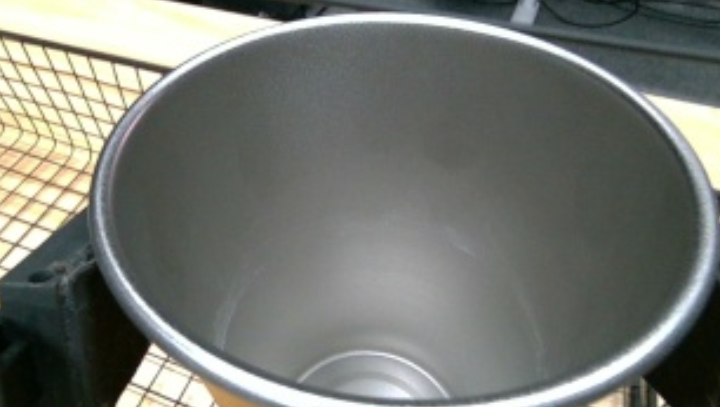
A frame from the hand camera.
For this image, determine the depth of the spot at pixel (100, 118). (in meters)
0.298
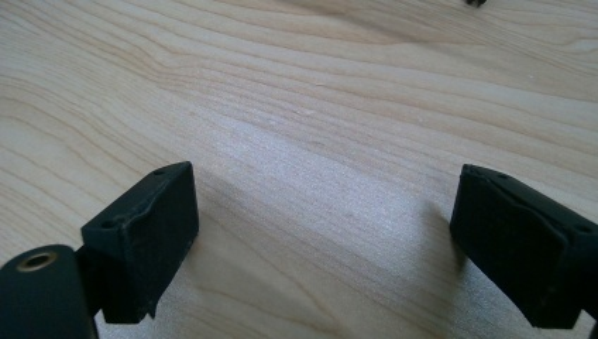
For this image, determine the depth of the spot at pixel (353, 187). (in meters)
0.107
